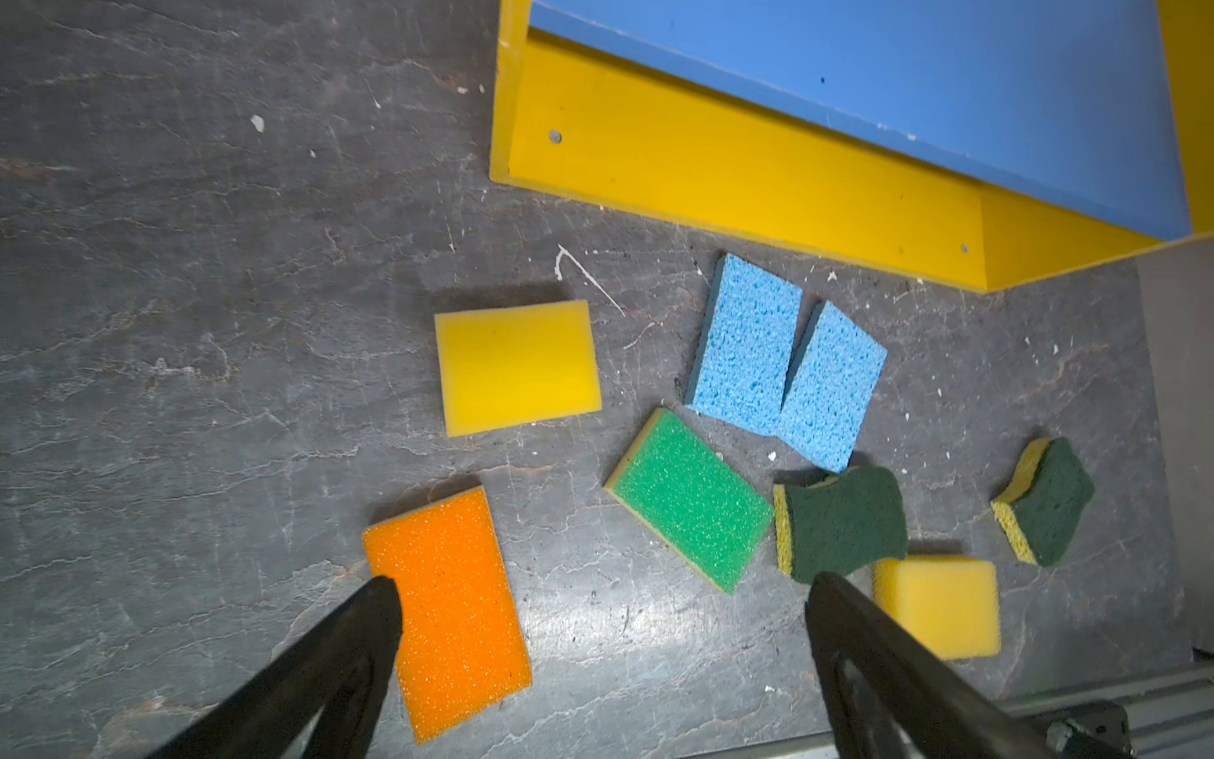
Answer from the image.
Question: Camera directions only: what left/right, up/down and forward/back move takes the bright green sponge at (676, 486) to the light blue sponge at (740, 372)?
Answer: 5.5 centimeters to the right, then 7.4 centimeters up, then 3.3 centimeters forward

Question: With the light blue sponge at (740, 372) as the fixed target, is the orange sponge at (461, 657) moved down or up in the image?
Answer: up

Question: Which way across the photo must the orange sponge at (461, 657) be dragged so that it reaches the bright green sponge at (676, 486)? Answer right or left.
Answer: right

Question: Versus the yellow foam sponge at (516, 357), is the light blue sponge at (740, 372) further right or further left in the image?
Answer: right

